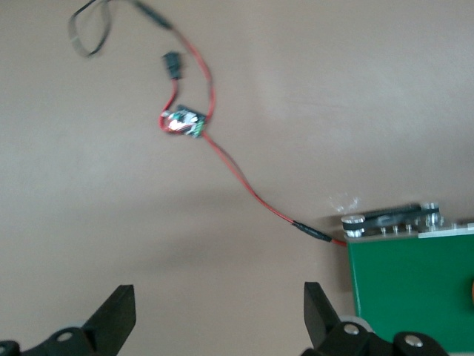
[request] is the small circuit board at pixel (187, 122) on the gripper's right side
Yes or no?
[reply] No.
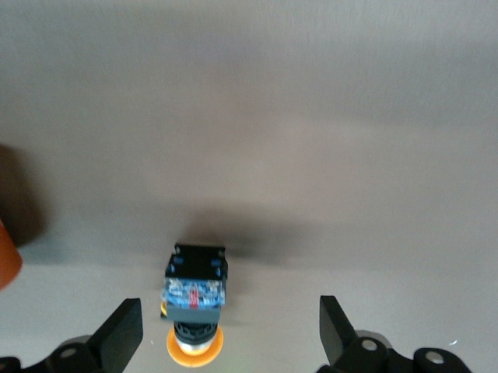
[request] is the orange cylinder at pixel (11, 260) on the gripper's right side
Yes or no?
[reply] No.
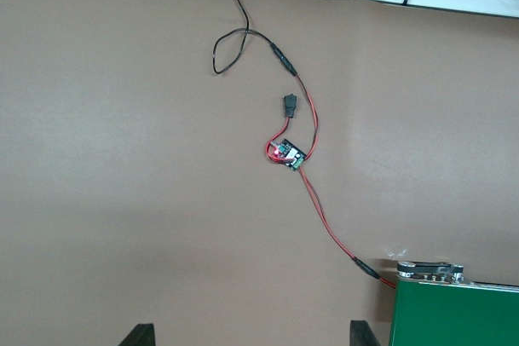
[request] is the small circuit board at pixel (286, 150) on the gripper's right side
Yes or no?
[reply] Yes.
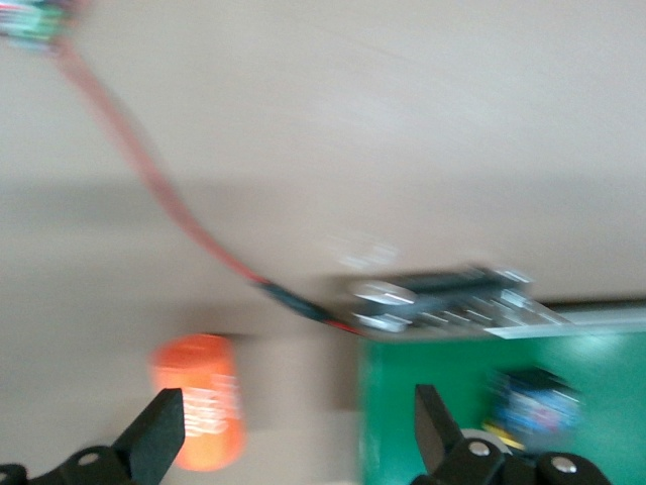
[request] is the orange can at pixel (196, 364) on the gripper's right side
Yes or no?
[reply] No.
